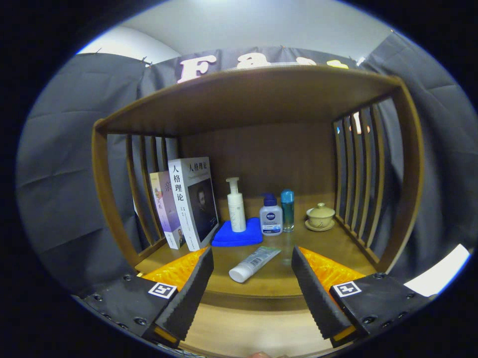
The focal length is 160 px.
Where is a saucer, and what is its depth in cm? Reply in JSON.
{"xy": [321, 229], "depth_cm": 41.3}
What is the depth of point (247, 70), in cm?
16.0
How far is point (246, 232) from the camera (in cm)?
42.8
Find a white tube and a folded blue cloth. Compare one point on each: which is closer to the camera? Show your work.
White tube: pixel (253, 264), depth ≈ 27.9 cm
Folded blue cloth: pixel (237, 235), depth ≈ 41.3 cm
Depths: 27.9 < 41.3
Closer: white tube
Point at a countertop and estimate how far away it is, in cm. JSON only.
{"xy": [276, 281], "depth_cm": 25.5}
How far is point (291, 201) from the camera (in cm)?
43.0
